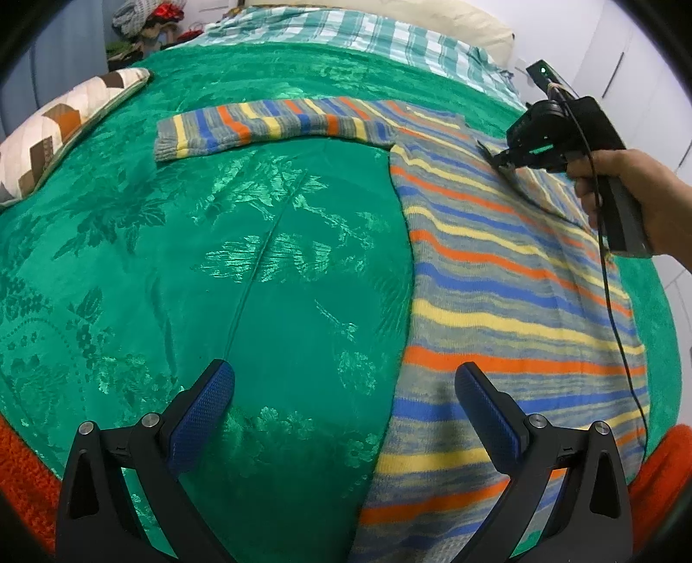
Between the point at <280, 61> and the point at <284, 223>, the more distant from the lens is the point at <280, 61>.
The camera sees the point at <469, 117> at a depth of 38.7cm.
The distance from the camera to the point at <541, 172> is 32.3cm.
Measured point to point, the point at <541, 172> and the point at <190, 163> are 48.7cm apart.
